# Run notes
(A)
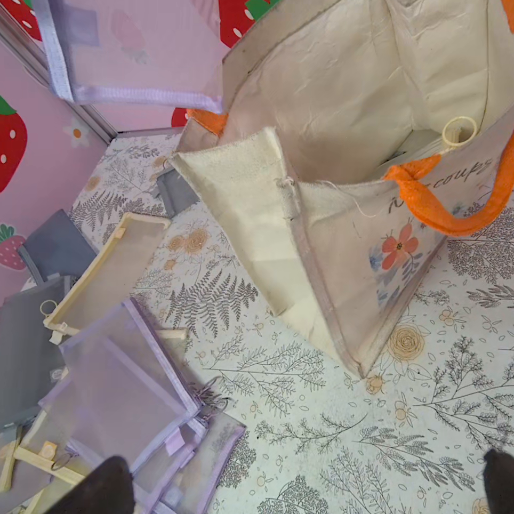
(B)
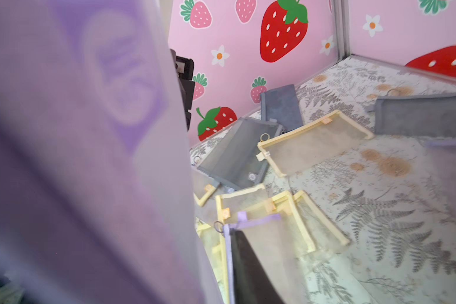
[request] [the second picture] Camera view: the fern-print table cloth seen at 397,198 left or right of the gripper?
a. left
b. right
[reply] b
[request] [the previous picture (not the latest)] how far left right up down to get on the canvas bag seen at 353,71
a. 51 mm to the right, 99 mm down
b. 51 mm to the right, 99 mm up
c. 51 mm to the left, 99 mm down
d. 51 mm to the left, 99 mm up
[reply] b
